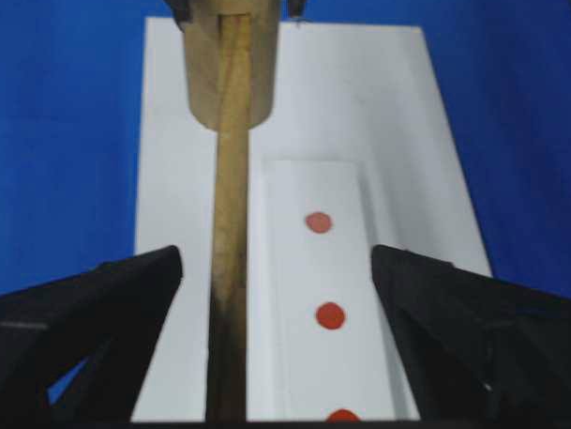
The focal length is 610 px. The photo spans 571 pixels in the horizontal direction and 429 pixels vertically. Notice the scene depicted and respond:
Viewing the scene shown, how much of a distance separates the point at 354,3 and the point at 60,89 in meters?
0.260

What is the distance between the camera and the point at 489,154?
0.454 metres

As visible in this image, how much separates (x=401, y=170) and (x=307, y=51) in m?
0.134

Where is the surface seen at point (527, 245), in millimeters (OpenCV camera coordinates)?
(164, 21, 413)

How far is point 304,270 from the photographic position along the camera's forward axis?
14.48 inches

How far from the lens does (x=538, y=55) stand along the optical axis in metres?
0.520

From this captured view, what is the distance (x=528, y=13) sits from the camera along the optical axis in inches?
21.62

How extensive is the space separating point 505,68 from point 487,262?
19.2 cm

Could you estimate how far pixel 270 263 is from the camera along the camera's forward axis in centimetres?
38.0

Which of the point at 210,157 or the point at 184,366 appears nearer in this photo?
the point at 184,366

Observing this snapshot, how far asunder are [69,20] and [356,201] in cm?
28.0

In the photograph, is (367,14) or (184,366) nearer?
(184,366)

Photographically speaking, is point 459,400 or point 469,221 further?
point 469,221

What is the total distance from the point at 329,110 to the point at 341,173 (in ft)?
0.228

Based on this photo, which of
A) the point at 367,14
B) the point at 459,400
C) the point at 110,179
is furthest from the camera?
the point at 367,14

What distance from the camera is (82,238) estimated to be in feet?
1.248

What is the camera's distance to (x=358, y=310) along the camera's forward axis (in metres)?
0.356

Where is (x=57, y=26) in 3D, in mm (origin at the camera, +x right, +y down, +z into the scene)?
(-181, -149, 486)

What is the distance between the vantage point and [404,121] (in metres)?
0.462

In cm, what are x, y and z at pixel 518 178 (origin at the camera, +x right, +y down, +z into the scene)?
(17.0, -2.6, 44.4)

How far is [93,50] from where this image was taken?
473mm

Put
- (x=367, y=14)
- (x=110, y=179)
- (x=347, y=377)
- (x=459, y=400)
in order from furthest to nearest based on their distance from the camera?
(x=367, y=14) > (x=110, y=179) > (x=347, y=377) > (x=459, y=400)

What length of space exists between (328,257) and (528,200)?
6.42 inches
